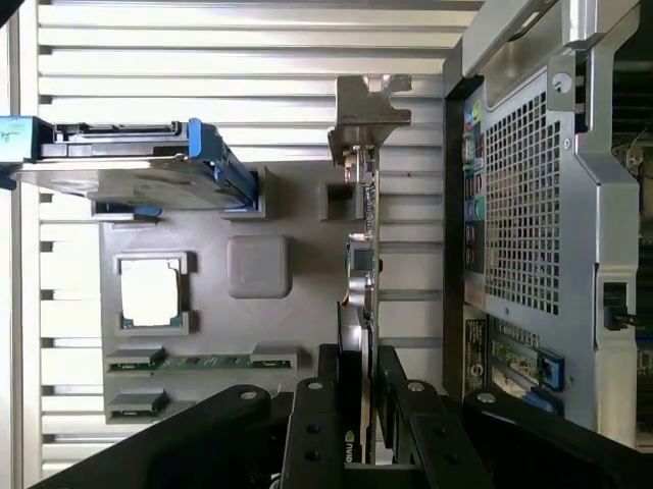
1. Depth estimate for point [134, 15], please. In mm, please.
Roughly 326 millimetres.
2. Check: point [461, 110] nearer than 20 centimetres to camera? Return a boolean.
false
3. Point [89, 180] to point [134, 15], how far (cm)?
Just about 20.9 centimetres.
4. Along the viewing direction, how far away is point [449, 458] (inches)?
It's roughly 3.0 inches from the lens.
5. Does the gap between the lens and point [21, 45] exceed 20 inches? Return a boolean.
false
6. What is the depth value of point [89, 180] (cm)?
Looks like 19.5 centimetres.
